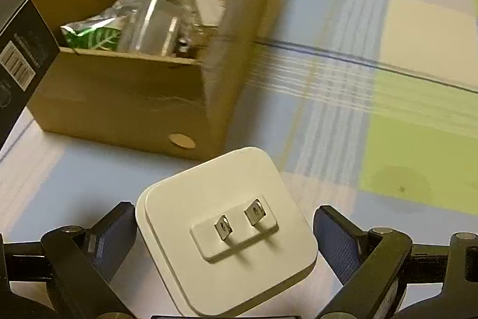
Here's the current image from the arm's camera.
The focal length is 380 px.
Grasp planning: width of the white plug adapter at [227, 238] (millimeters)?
52

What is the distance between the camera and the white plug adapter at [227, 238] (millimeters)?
122

